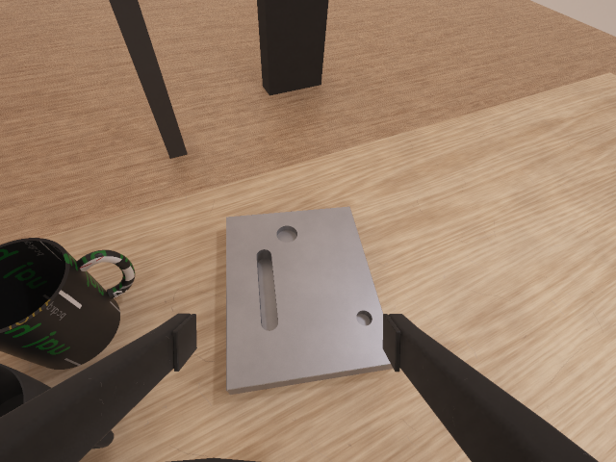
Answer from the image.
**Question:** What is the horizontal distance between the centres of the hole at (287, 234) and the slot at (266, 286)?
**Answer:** 6.6 cm

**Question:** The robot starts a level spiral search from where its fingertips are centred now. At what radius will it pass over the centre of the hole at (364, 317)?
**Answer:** 8.3 cm

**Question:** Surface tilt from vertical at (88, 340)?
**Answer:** 1 deg

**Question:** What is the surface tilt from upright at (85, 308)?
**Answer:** 1 deg

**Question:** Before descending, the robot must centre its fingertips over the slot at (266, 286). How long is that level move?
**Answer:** 8.2 cm

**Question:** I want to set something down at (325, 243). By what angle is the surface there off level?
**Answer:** 0 deg

